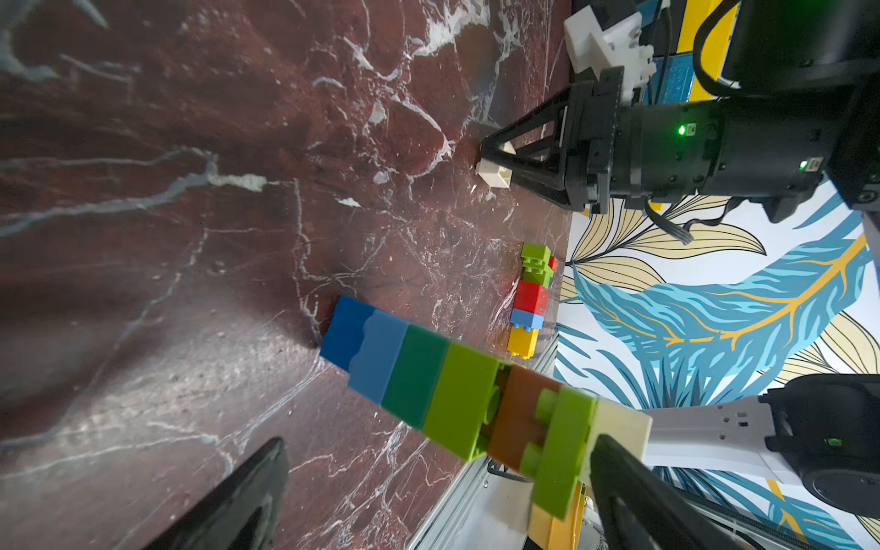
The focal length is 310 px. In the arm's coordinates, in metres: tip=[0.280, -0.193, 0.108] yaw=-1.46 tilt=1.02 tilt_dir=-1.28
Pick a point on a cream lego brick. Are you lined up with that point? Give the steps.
Cream lego brick: at (496, 174)
Spot straight below the gripper: (268, 357)
Offset right in the picture ≈ 0.210 m
Offset up in the picture ≈ 0.070 m
Picture right, in the arm's axes = (cos(yaw), sin(yaw)) = (cos(-1.46), sin(-1.46)) = (0.111, -0.994)
Picture up, in the arm's axes = (-sin(yaw), cos(yaw)) = (0.994, 0.111)
Move = offset right * picture right + offset up * picture up = 0.210 * (0.111, -0.994) + 0.070 * (0.994, 0.111) = (0.093, -0.201) m
New position = tip + move = (0.280, -0.193) + (0.093, -0.201) = (0.373, -0.394) m
Length of the move = sqrt(0.093^2 + (-0.201)^2) = 0.221 m
Lined up (within 0.02 m)? 0.221 >= 0.02, so no
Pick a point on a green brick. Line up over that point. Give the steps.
Green brick: at (420, 358)
Spot straight below the gripper: (268, 357)
Offset right in the picture ≈ 0.018 m
Offset up in the picture ≈ 0.013 m
Picture right, in the arm's axes = (cos(yaw), sin(yaw)) = (cos(-1.46), sin(-1.46)) = (0.111, -0.994)
Picture up, in the arm's axes = (-sin(yaw), cos(yaw)) = (0.994, 0.111)
Move = offset right * picture right + offset up * picture up = 0.018 * (0.111, -0.994) + 0.013 * (0.994, 0.111) = (0.015, -0.016) m
New position = tip + move = (0.280, -0.193) + (0.015, -0.016) = (0.295, -0.209) m
Length of the move = sqrt(0.015^2 + (-0.016)^2) = 0.022 m
Lined up before moving (within 0.02 m)? 0.022 >= 0.02, so no
